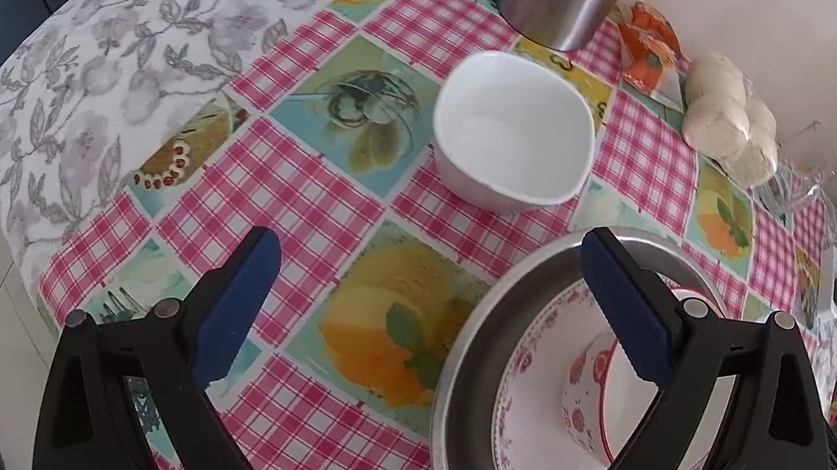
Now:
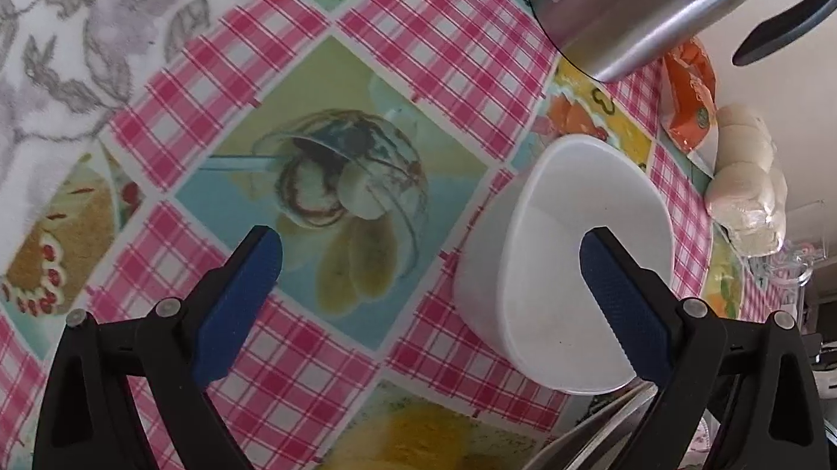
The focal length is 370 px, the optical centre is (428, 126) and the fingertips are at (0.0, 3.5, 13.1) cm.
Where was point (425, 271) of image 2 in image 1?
[418, 154]
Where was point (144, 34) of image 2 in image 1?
[249, 40]
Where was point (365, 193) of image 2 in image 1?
[380, 110]
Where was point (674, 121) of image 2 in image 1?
[629, 69]
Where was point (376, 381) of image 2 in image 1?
[383, 219]
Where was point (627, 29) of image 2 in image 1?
[565, 8]
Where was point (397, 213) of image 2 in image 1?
[400, 121]
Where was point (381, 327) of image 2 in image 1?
[387, 184]
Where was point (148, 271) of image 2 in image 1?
[247, 153]
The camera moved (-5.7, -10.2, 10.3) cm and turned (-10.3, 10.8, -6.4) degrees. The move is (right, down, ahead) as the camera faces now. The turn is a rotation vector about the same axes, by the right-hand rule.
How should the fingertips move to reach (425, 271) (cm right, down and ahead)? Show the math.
Match in image 1: (418, 154)
Lens distortion: small
With the camera's turn undone = (418, 154) rotated by (10.3, -10.8, 6.4) degrees = (347, 82)
Parallax in y = 82 − 271 = -189 px
Pixels from centre = 82 − 126 = -44 px
Depth = (focal length × move down − pixels from centre × move ahead) / parallax = (370 × (-10.2) − (-44) × 10.3) / (-189) = (-3774 − (-453.2)) / (-189) = -3320.8 / (-189) = 17.6 cm
Right of the camera ≈ -0.1 cm
Down from the camera ≈ 7.3 cm
Offset = (right, down, depth) − fingertips = (-0.1, 7.3, 17.6) − (0.0, 3.5, 13.1) = (-0.1, 3.8, 4.5) cm
Would the fingertips close on that exact spot? no
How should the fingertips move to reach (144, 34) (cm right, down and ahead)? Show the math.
Match in image 1: (249, 40)
Lens distortion: large, but it has little effect on this depth
With the camera's turn undone = (249, 40) rotated by (10.3, -10.8, 6.4) degrees = (153, -79)
Parallax in y = -79 − 34 = -113 px
Pixels from centre = -79 − 126 = -205 px
Depth = (focal length × move down − pixels from centre × move ahead) / parallax = (370 × (-10.2) − (-205) × 10.3) / (-113) = (-3774 − (-2111.5)) / (-113) = -1662.5 / (-113) = 14.7 cm
Right of the camera ≈ -14.8 cm
Down from the camera ≈ -4.8 cm
Offset = (right, down, depth) − fingertips = (-14.8, -4.8, 14.7) − (0.0, 3.5, 13.1) = (-14.8, -8.3, 1.6) cm
Would the fingertips close on that exact spot? no
